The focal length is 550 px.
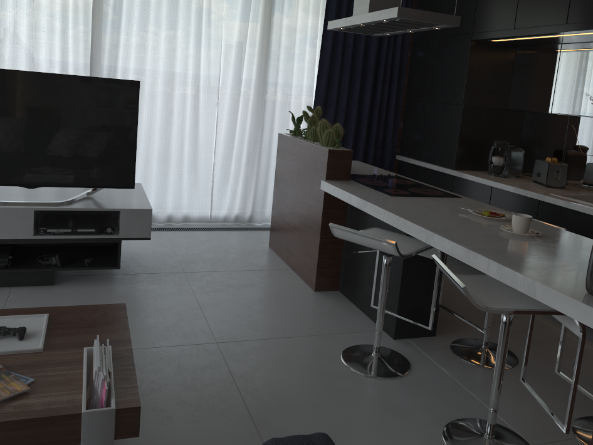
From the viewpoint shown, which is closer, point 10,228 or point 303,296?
point 10,228

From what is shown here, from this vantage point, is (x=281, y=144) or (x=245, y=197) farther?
(x=245, y=197)

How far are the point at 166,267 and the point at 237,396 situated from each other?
1.69 m

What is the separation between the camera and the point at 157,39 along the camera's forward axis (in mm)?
4634

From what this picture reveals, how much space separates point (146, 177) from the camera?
490 centimetres

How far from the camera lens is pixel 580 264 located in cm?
214

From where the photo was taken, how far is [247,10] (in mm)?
4785

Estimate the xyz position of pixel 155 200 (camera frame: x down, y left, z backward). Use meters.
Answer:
(-0.20, 1.28, -5.03)

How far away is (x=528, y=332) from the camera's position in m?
2.39

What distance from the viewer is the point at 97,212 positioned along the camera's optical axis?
3.82 m

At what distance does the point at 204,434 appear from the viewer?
219cm

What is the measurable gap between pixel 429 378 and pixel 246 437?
1021mm

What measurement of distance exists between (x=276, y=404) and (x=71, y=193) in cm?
214

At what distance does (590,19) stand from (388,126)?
237 cm

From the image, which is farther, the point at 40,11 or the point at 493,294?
the point at 40,11

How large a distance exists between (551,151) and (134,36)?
368 centimetres

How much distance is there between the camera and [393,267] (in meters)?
3.15

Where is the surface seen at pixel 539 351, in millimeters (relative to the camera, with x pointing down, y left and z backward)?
(717, -1355, -3187)

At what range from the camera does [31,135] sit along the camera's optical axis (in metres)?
3.32

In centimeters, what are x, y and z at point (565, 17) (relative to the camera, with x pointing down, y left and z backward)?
(-137, -181, -361)

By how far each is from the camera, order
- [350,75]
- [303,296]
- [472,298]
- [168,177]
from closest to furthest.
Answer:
[472,298] → [303,296] → [168,177] → [350,75]

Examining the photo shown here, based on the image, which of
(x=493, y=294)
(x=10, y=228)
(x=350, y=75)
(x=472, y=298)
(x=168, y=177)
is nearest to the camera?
(x=472, y=298)

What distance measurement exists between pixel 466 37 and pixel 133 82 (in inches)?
111
